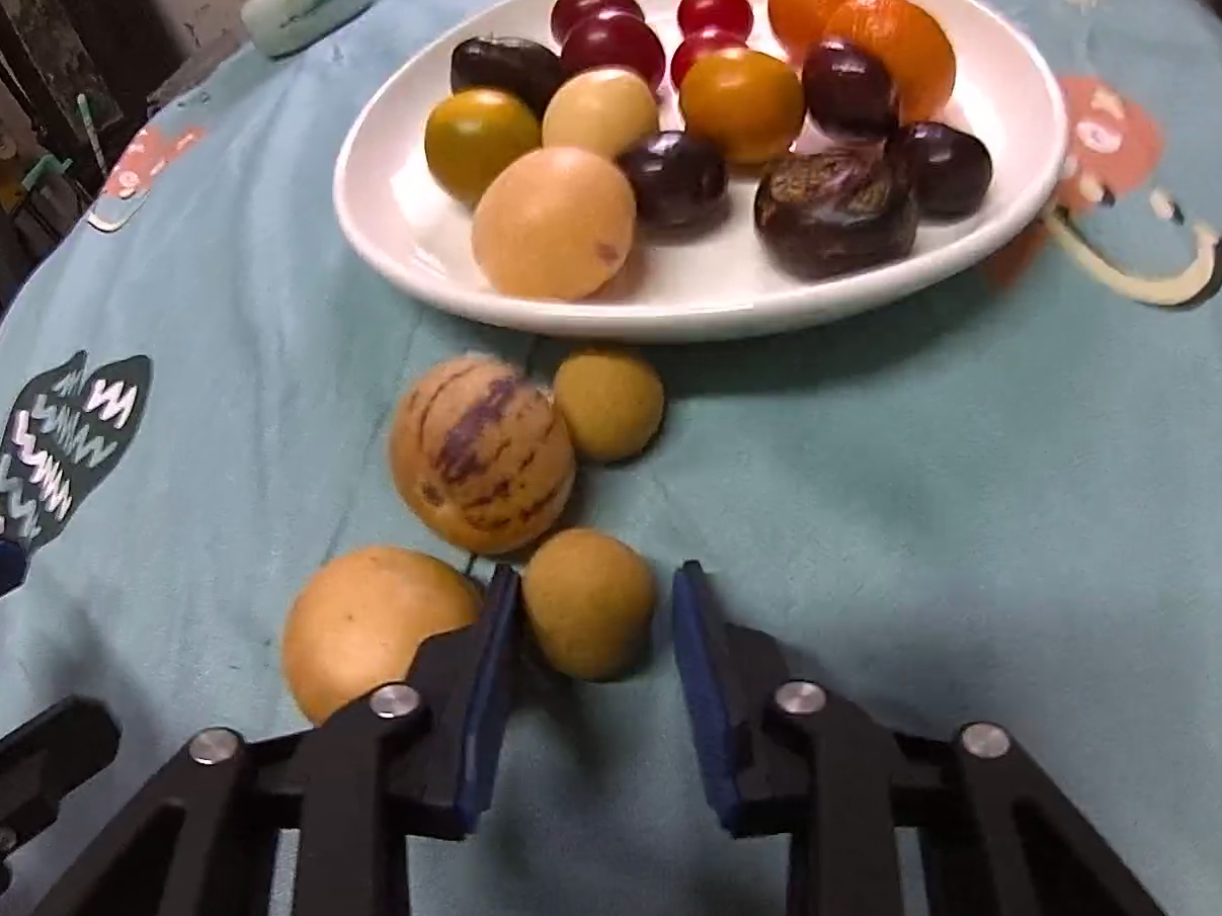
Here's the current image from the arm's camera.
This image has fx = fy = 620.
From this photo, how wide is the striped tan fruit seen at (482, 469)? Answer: 4.0 cm.
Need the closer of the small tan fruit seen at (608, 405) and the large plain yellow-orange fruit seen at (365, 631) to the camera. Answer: The large plain yellow-orange fruit.
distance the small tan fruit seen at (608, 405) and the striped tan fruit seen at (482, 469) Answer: 3.3 cm.
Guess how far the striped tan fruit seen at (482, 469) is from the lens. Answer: 11.5 cm.
